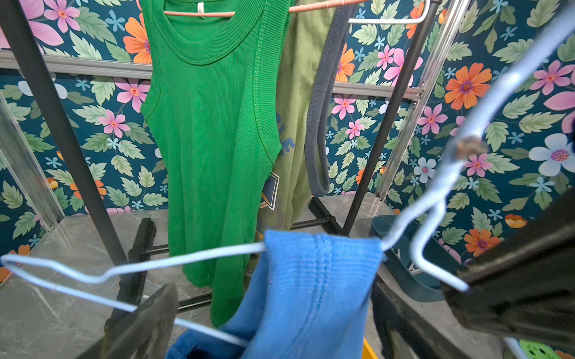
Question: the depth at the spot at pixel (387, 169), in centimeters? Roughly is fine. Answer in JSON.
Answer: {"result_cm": 84}

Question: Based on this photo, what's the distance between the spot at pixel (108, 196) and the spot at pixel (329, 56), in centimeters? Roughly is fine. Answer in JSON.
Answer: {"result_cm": 72}

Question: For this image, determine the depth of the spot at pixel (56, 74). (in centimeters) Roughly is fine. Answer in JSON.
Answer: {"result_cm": 46}

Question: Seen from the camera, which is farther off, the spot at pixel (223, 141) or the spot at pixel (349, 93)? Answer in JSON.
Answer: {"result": "spot at pixel (349, 93)"}

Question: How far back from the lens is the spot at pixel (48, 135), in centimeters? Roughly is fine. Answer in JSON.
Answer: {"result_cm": 51}

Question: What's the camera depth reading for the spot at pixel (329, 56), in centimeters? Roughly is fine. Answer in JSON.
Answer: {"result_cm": 23}

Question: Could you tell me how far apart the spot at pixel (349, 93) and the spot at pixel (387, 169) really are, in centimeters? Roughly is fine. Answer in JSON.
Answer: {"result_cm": 38}

